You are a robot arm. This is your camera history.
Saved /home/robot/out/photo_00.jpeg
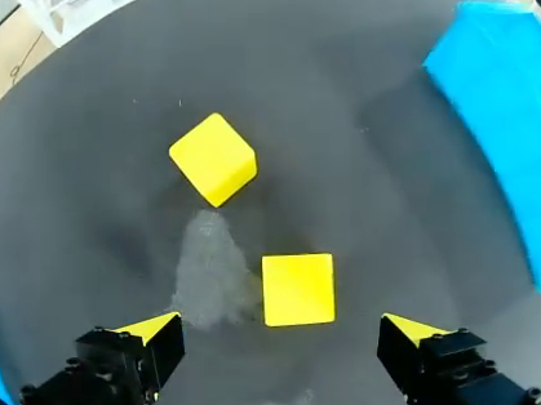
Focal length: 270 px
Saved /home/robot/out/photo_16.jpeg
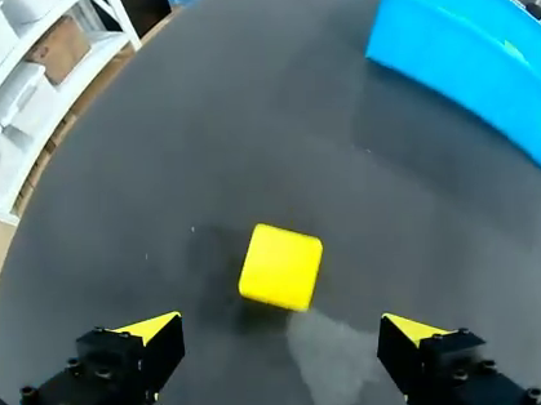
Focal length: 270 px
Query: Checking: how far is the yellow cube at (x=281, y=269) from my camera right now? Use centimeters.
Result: 11.4 centimetres
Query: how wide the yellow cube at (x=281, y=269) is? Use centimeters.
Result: 3.1 centimetres
